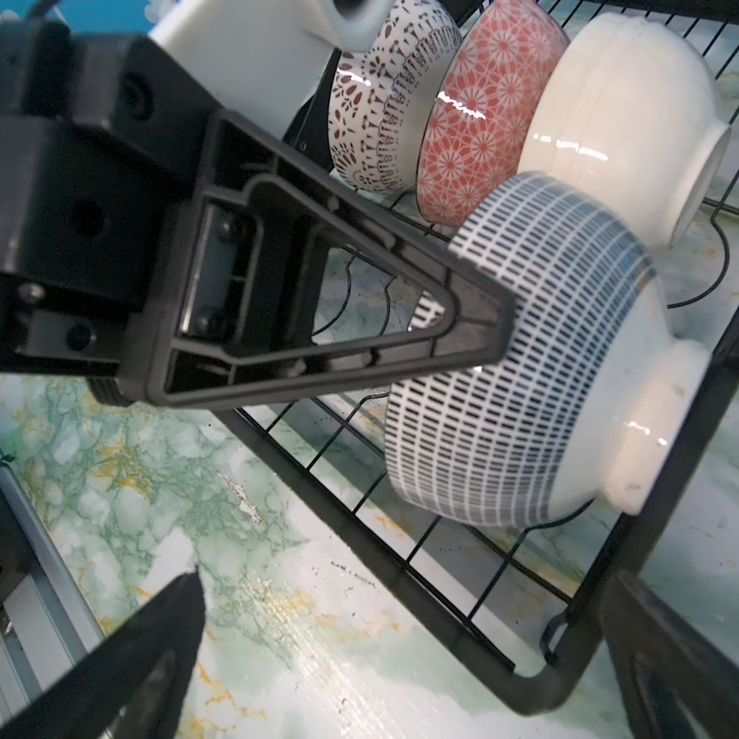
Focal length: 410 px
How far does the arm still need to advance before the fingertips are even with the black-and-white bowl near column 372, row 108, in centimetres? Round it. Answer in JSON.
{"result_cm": 20}
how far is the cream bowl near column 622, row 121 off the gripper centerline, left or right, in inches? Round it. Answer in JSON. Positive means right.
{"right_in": 4}
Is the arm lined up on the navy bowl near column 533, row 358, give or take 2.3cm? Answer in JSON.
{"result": false}
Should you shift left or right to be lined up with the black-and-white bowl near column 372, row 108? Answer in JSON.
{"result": "left"}
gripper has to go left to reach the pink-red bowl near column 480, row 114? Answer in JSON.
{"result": false}
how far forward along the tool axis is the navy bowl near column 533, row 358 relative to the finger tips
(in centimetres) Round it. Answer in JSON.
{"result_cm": 3}
